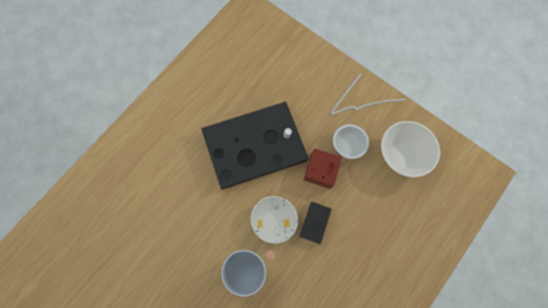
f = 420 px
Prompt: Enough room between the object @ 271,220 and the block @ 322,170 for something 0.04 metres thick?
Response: yes

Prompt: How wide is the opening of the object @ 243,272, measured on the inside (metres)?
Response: 0.08 metres

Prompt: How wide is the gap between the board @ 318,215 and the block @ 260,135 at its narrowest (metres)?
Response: 0.09 metres

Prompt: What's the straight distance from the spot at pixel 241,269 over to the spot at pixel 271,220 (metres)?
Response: 0.13 metres

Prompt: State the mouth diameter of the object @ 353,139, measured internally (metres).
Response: 0.07 metres

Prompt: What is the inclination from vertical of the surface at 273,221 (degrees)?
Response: 90°

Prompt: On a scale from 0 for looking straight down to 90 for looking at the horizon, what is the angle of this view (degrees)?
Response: 16°

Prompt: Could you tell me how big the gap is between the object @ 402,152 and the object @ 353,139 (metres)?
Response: 0.03 metres

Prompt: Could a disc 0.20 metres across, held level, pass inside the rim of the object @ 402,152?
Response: no

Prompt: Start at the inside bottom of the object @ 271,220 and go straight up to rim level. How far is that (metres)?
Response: 0.03 metres

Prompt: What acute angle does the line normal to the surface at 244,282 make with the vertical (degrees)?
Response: 1°

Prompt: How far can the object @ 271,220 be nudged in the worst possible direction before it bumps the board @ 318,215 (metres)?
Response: 0.02 metres

